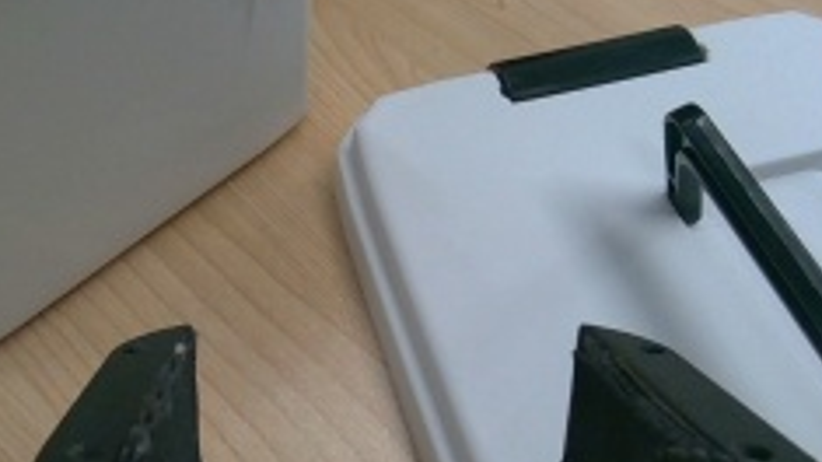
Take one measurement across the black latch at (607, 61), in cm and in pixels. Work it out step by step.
True span: about 6.8 cm
Endpoints: (501, 83), (697, 43)
Apparent span = sqrt((697 - 501)^2 + (83 - 43)^2) = 200 px
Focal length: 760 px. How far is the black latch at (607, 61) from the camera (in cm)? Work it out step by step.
Distance = focal length * true span / apparent span = 760 * 6.8 / 200 = 25.8 cm
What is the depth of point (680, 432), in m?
0.077
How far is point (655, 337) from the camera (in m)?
0.194
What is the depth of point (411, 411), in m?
0.206
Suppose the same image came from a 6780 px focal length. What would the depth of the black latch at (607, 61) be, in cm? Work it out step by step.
Distance = focal length * true span / apparent span = 6780 * 6.8 / 200 = 230.5 cm
